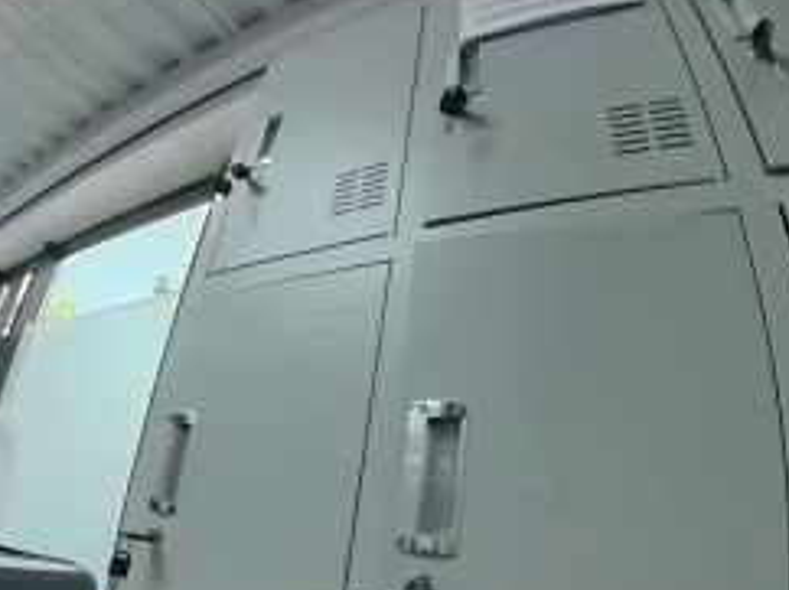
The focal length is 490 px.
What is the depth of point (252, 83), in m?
1.667
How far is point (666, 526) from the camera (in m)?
0.256
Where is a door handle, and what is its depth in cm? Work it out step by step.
Position in the image: (431, 480)
Edge pixels: (428, 556), (438, 400)
Apparent span = √((438 − 428)² + (556 − 400)²) = 156 px
True span ≈ 10.8 cm
Depth = focal length × true span / apparent span = 490 × 10.8 / 156 = 33.9 cm
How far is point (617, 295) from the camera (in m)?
0.325
